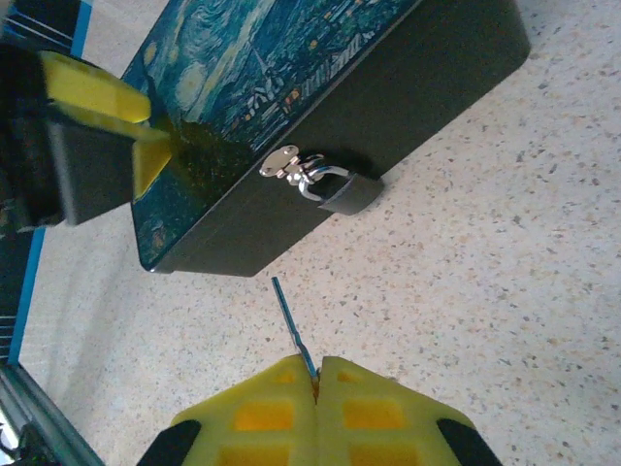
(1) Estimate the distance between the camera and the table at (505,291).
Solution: 0.184m
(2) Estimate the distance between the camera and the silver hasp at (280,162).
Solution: 0.185m
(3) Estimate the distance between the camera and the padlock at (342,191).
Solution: 0.205m
